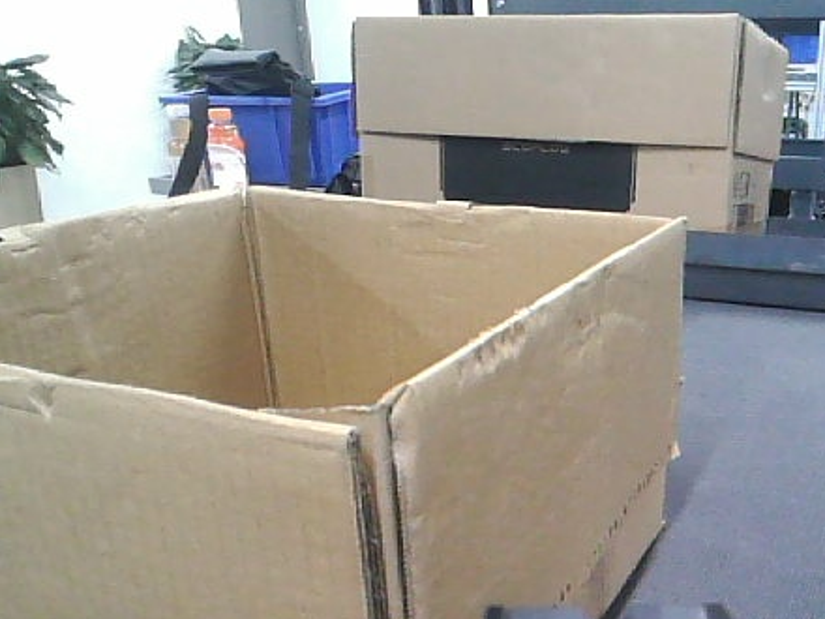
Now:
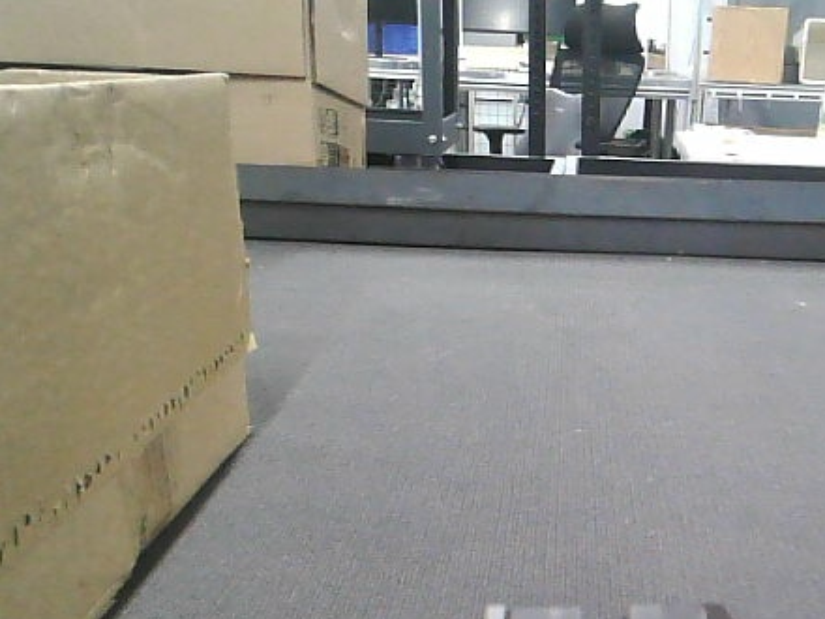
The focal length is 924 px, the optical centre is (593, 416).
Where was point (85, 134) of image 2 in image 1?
[584, 317]
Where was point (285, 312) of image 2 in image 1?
[691, 384]
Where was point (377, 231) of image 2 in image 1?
[777, 294]
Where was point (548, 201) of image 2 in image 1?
out of view
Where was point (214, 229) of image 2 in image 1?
[662, 361]
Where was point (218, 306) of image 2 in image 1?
[655, 426]
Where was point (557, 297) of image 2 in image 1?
out of view
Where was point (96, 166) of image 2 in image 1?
[589, 341]
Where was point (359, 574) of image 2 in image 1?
out of view
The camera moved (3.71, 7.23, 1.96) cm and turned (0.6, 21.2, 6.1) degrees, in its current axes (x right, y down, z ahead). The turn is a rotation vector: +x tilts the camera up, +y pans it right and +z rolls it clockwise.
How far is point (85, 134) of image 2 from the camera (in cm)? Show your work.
Match in image 1: (584, 317)
Lens distortion: small
Without the rotation = (584, 317) rotated by (-0.6, -21.2, -6.1) degrees = (214, 340)
Parallax in y = 340 − 134 = 206 px
Pixels from centre = 340 − 416 = -76 px
Depth = (focal length × move down − pixels from centre × move ahead) ÷ parallax = (924 × 7.23 − (-76) × 1.96) ÷ 206 = (6680.52 − (-148.96)) ÷ 206 = 6829.48 ÷ 206 = 33.2 cm
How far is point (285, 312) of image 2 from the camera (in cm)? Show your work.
Match in image 1: (691, 384)
Lens distortion: small
Without the rotation = (691, 384) rotated by (-0.6, -21.2, -6.1) degrees = (340, 401)
Parallax in y = 401 − 312 = 89 px
Pixels from centre = 401 − 416 = -15 px
Depth = (focal length × move down − pixels from centre × move ahead) ÷ parallax = (924 × 7.23 − (-15) × 1.96) ÷ 89 = (6680.52 − (-29.4)) ÷ 89 = 6709.92 ÷ 89 = 75.4 cm
